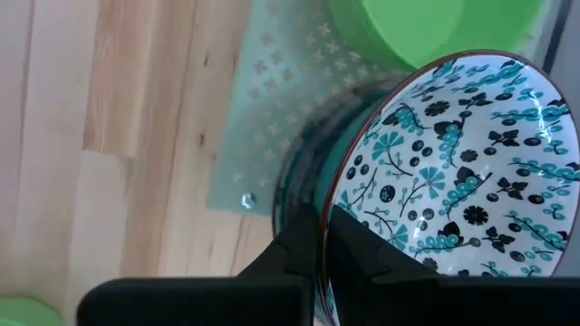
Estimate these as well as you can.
estimated 3D distance, the spot at pixel [445, 21] to the spot at pixel [298, 216] (centimeters) = 17
farther from lens, the spot at pixel [298, 216] or the spot at pixel [130, 245] = spot at pixel [130, 245]
closer to camera (the spot at pixel [168, 267] vs the spot at pixel [316, 244]) = spot at pixel [316, 244]
